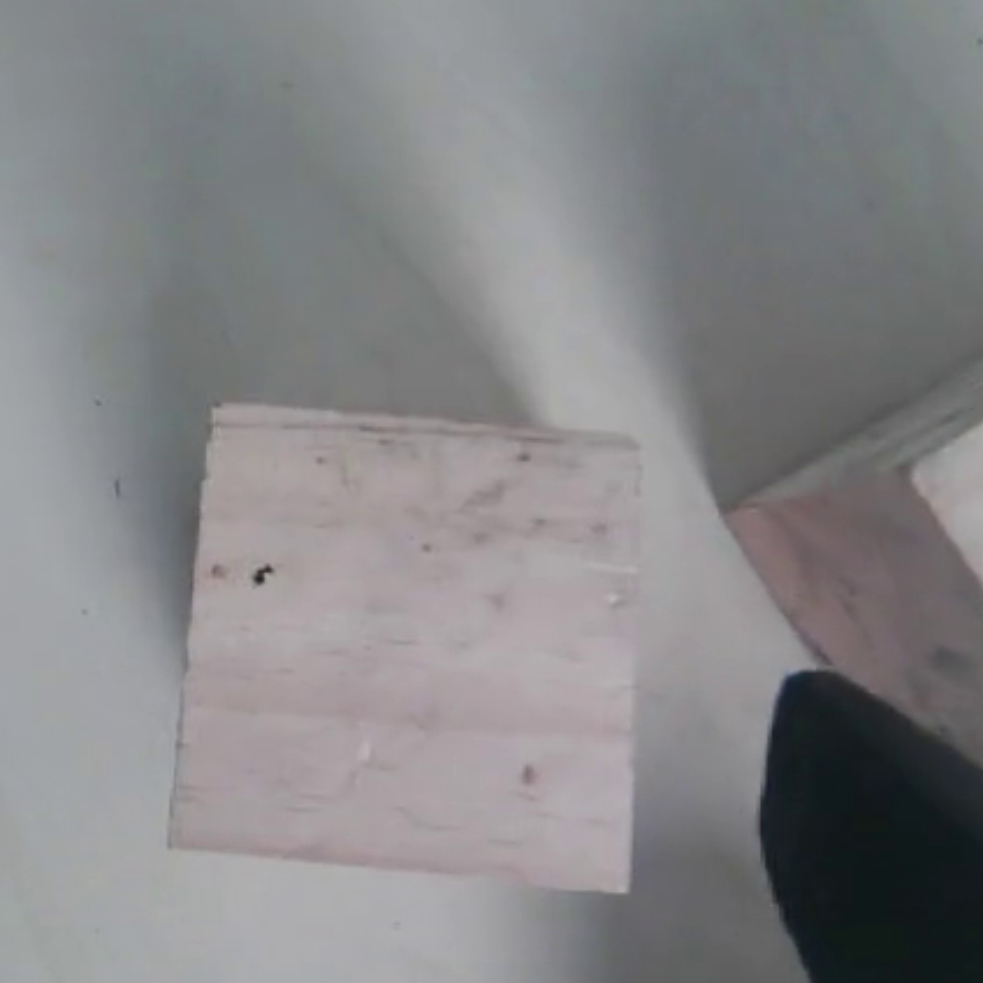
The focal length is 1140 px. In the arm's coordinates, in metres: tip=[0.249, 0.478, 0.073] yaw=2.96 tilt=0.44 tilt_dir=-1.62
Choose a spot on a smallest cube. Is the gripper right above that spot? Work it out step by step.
Smallest cube: pixel (409, 698)
Where the gripper would land: (373, 692)
Gap right in the picture ~ 0.005 m
Gap up in the picture ~ 0.000 m
Picture right, in the arm's axes = (cos(yaw), sin(yaw)) = (cos(2.96), sin(2.96)) = (-0.984, 0.181)
Picture up, in the arm's axes = (-sin(yaw), cos(yaw)) = (-0.181, -0.984)
Move = gap right * picture right + gap up * picture up = 0.005 * (-0.984, 0.181) + 0.000 * (-0.181, -0.984) = (-0.005, 0.001) m
Goal = tip + move = (0.249, 0.478) + (-0.005, 0.001) = (0.244, 0.479) m
Distance to move = sqrt((-0.005)**2 + 0.001**2) = 0.005 m
Lined up (within 0.02 m)? 0.005 < 0.02, so yes
